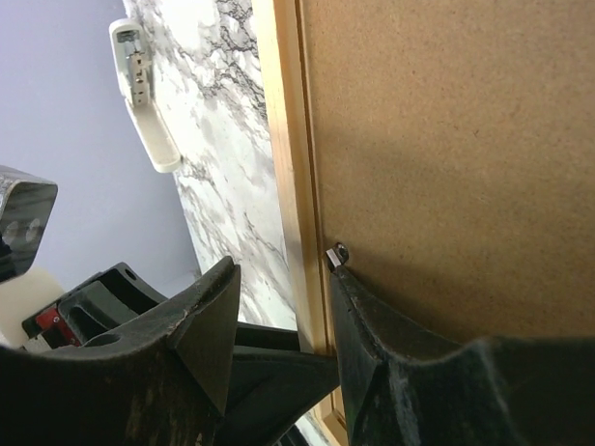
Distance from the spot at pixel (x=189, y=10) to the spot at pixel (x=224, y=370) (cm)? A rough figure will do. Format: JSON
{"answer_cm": 21}
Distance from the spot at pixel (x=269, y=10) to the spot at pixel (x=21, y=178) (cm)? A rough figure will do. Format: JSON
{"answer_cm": 11}
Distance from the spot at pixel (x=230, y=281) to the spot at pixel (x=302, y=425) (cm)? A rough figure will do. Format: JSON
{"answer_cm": 26}
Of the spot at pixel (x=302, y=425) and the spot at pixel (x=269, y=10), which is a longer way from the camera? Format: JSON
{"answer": "spot at pixel (x=302, y=425)"}
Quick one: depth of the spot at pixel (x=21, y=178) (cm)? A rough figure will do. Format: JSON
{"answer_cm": 14}
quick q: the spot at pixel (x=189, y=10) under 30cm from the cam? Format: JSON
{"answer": true}
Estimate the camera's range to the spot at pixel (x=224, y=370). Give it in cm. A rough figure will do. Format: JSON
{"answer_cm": 13}
